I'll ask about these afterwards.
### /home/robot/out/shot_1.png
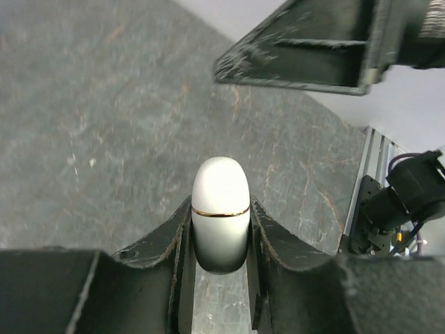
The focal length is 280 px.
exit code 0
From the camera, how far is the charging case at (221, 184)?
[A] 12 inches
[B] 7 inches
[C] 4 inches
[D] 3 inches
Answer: C
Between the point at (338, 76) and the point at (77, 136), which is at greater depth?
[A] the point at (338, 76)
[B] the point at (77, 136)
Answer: B
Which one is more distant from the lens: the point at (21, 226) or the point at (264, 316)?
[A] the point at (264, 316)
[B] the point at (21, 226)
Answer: B
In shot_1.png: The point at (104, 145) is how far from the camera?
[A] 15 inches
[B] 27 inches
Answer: A
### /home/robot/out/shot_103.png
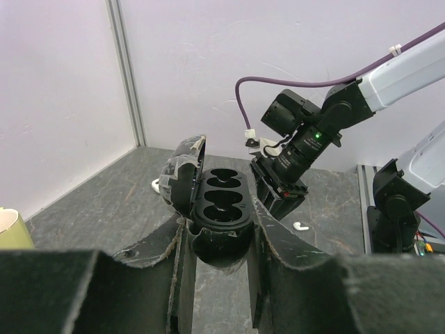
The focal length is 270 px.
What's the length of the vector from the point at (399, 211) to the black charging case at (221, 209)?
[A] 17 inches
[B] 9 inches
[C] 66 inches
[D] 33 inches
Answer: A
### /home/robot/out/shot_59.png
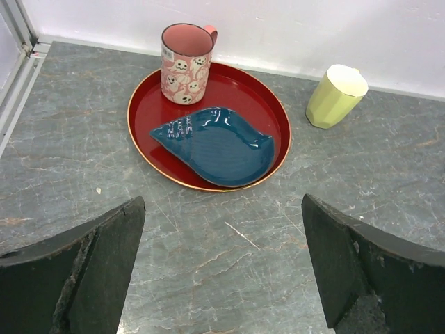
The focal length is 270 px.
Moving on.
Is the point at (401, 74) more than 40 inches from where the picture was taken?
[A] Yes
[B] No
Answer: B
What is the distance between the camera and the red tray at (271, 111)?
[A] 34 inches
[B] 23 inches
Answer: B
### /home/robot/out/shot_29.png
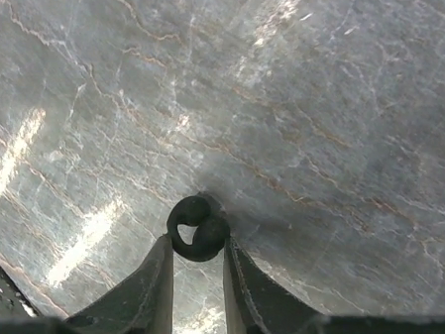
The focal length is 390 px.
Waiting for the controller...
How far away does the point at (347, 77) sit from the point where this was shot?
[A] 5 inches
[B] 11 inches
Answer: A
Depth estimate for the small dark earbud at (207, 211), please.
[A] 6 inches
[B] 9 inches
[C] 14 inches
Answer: A
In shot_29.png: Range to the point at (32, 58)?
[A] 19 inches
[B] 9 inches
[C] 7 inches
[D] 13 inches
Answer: C
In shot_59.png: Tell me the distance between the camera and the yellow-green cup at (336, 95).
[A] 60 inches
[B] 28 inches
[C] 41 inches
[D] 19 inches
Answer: D
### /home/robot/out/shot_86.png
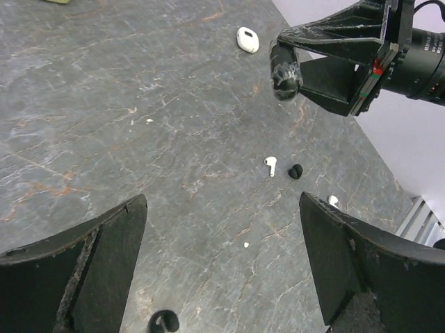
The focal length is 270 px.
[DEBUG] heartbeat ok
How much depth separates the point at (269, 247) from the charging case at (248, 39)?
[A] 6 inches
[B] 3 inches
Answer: A
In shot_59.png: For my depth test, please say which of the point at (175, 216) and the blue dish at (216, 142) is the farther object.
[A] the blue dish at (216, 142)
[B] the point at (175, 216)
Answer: A
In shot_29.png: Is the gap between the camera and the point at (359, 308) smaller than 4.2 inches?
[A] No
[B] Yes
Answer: A
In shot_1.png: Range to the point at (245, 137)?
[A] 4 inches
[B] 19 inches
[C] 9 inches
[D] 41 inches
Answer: B
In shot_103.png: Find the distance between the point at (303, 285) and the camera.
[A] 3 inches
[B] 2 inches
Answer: B
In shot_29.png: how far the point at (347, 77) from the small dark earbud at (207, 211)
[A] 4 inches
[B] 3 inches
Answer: B
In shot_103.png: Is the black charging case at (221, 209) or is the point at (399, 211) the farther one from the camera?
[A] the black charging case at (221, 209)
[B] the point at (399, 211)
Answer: B
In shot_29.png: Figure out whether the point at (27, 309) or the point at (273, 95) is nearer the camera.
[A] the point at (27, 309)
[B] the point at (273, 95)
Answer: B
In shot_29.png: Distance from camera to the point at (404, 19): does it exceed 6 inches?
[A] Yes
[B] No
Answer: B
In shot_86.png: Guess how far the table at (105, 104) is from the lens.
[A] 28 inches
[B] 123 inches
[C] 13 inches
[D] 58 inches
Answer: C
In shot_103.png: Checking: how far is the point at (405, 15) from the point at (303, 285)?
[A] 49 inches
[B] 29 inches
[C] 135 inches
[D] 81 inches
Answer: B
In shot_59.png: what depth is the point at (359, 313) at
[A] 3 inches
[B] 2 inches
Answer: A
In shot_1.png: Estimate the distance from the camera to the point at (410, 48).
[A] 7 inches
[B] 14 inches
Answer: A
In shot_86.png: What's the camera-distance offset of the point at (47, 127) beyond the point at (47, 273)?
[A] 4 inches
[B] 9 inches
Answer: B
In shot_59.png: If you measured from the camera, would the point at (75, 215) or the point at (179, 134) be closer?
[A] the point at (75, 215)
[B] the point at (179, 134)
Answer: A
